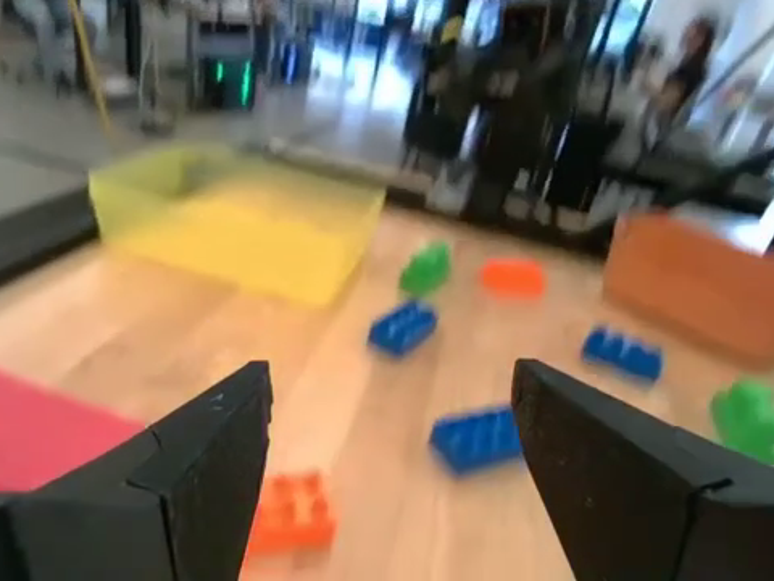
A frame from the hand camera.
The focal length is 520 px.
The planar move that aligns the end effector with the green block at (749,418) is 0.284 meters right and 0.156 meters down.
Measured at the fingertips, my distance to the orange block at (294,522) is 0.176 meters.
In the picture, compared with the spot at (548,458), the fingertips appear higher.
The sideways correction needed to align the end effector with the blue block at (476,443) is 0.072 meters right.
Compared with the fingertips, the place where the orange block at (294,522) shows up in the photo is lower.
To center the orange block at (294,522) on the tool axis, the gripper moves 0.034 meters left and 0.136 meters down.
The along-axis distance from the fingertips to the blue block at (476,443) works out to 0.178 meters.
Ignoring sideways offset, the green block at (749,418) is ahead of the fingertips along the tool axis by 0.227 meters.
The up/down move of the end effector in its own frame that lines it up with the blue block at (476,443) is 0.141 meters down.
